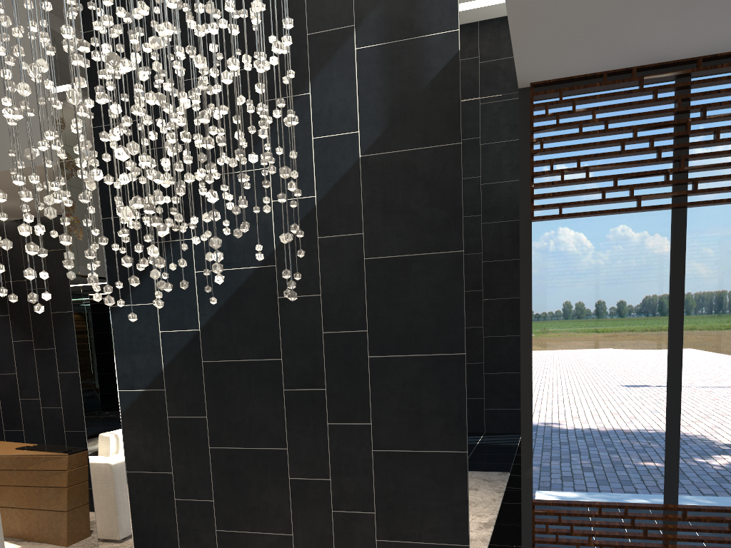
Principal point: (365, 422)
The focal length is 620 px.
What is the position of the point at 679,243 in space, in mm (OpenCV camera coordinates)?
(1529, -867, 2993)

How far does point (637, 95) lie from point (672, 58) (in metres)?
0.19

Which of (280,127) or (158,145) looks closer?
(280,127)

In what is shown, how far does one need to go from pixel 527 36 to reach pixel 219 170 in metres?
1.93

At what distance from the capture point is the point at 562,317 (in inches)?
128

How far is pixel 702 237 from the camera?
118 inches

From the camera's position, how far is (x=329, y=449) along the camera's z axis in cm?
376

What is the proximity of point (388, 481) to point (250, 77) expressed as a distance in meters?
2.48

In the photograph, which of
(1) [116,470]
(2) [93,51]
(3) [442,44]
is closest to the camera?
(2) [93,51]

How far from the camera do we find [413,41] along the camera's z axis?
3267 mm

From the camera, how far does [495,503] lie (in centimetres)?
351

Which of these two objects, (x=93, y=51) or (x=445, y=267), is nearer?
(x=93, y=51)

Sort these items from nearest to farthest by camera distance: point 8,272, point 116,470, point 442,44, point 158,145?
point 442,44 → point 158,145 → point 116,470 → point 8,272

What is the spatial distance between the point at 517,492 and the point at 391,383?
3.10 feet

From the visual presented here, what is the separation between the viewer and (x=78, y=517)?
5099 millimetres

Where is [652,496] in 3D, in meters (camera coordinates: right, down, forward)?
(1.52, 0.40, 3.25)

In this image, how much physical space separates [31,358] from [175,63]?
4.50 metres

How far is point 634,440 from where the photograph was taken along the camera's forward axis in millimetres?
3237

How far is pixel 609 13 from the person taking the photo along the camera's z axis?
2384mm

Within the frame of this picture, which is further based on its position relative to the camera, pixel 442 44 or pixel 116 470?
pixel 116 470

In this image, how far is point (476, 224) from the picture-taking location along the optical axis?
3310 mm

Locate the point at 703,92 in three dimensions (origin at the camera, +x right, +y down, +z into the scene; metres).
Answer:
(1.55, -1.51, 2.83)

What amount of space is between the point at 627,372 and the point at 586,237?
2.39ft
